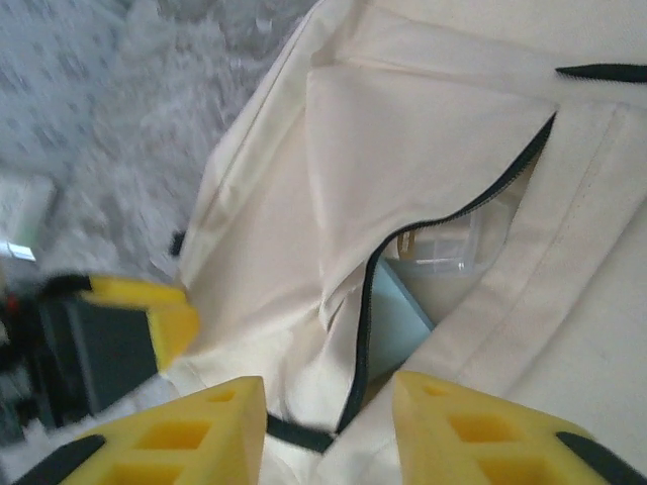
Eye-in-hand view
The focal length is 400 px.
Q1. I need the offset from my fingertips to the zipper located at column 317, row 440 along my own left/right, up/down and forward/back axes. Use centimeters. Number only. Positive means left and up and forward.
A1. 0.4, -7.9, 4.9

